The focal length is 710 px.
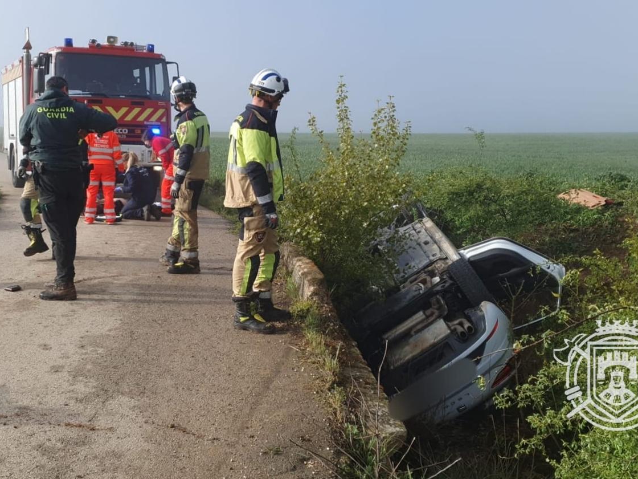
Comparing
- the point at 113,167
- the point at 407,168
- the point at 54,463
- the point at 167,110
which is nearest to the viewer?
the point at 54,463

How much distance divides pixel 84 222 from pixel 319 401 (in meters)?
7.30

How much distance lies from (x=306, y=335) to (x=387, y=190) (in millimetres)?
2029

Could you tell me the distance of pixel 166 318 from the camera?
603cm

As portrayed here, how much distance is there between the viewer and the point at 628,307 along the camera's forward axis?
169 inches

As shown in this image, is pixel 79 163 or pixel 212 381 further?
pixel 79 163

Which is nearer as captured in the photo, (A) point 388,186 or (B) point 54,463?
(B) point 54,463

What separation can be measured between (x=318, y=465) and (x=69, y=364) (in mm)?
2063

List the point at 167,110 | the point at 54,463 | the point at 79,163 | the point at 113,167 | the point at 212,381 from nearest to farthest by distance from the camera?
the point at 54,463, the point at 212,381, the point at 79,163, the point at 113,167, the point at 167,110

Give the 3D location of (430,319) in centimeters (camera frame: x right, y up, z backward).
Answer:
(103, -74, -659)

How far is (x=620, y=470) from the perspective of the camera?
3.53m

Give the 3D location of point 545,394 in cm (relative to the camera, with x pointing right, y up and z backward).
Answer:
(174, -119, -548)

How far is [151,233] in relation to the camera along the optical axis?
1022cm

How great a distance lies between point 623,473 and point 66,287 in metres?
4.85

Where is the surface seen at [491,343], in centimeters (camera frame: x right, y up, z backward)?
(149, -90, -615)

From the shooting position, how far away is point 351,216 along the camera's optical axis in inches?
270

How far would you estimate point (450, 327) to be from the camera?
6.33 m

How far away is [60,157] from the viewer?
659 cm

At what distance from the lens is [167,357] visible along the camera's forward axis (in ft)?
16.7

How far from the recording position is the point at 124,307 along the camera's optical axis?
249 inches

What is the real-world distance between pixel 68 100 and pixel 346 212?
2793 millimetres

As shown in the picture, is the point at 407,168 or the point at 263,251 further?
the point at 407,168

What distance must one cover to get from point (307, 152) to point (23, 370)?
45448 mm
